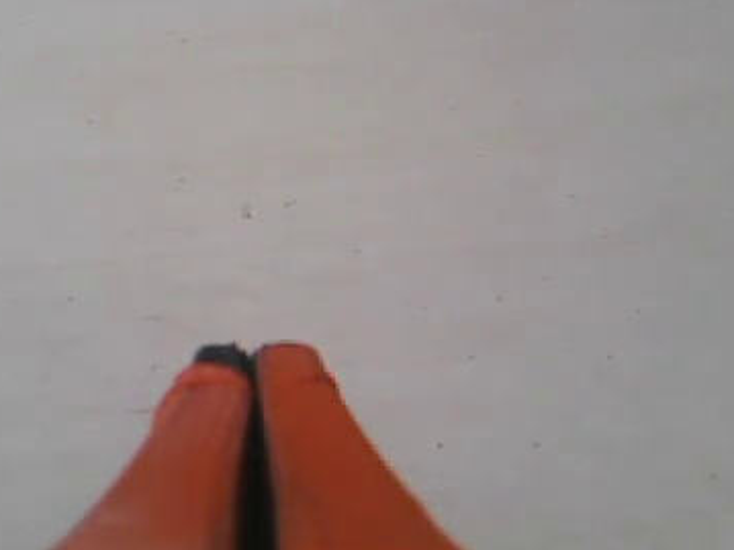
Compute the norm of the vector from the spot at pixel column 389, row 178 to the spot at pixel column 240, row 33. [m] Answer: 0.148
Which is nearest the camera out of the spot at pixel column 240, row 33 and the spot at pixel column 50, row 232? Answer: spot at pixel column 50, row 232
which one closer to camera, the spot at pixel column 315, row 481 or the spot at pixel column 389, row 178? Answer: spot at pixel column 315, row 481
